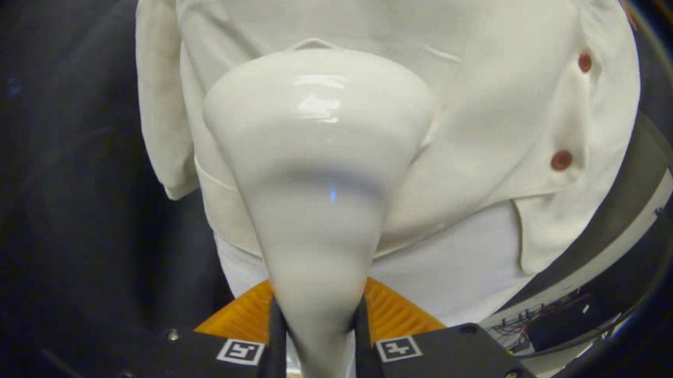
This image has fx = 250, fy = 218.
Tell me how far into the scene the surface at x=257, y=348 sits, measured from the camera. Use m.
0.064 m
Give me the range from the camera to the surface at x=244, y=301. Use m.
0.102 m
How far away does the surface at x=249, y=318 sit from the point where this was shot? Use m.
0.089 m
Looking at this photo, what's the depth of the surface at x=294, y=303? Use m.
0.098 m
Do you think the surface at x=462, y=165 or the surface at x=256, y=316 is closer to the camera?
the surface at x=256, y=316
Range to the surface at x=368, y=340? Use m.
0.075 m
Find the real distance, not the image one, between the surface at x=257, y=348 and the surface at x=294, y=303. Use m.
0.035 m
